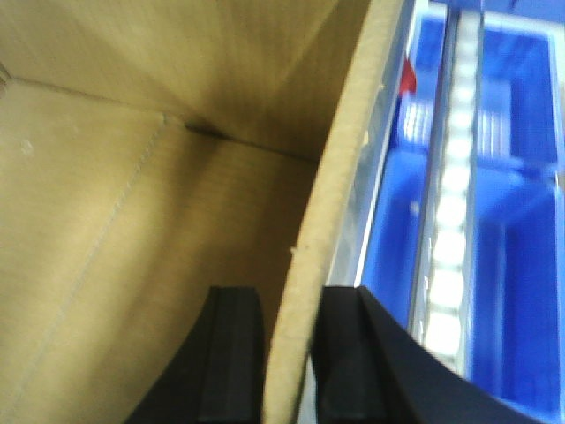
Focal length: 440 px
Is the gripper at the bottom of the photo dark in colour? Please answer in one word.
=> Yes
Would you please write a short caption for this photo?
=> A dark gripper reaches for the edge of an open cardboard box.
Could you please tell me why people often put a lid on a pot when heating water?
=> A lid keeps heat and steam in, so the water boils sooner.
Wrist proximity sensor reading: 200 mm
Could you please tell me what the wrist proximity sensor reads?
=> The wrist proximity sensor reads 200 mm.
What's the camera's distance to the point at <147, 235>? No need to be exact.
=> 31 cm
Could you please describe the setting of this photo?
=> It is a close-up view into an open cardboard box, with blue bins and a pale rail beside it.
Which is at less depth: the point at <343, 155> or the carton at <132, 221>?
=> The point at <343, 155>
